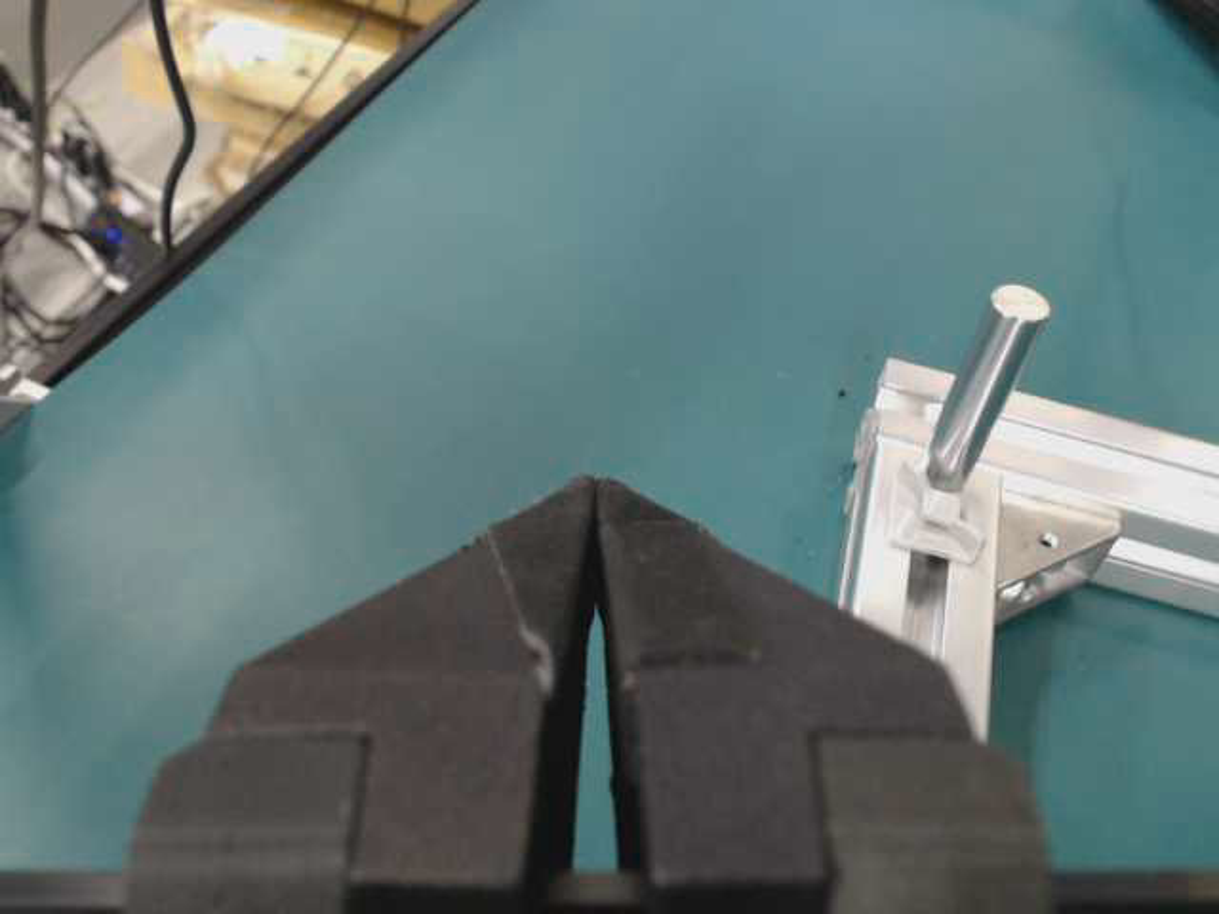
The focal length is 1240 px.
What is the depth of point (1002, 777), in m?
0.07
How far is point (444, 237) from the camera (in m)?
0.36
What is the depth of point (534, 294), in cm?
35.1
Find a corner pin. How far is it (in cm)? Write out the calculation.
Location: (989, 385)
Opposite edges: (957, 375), (1006, 400)
Size in the image = √((1006 − 957)² + (400 − 375)²) = 55 px
Real size ≈ 1.1 cm
Distance from the camera = focal length × real size / size in the image = 1240 × 1.1 / 55 = 24.8 cm
